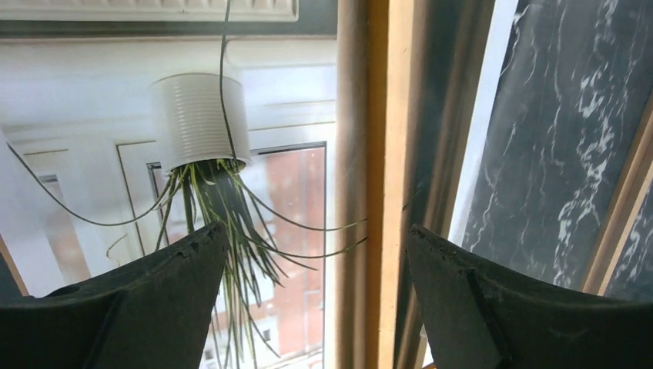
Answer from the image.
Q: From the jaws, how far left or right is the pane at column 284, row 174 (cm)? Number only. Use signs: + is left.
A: 1.9
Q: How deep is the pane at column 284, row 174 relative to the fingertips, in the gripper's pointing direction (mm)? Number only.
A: 53
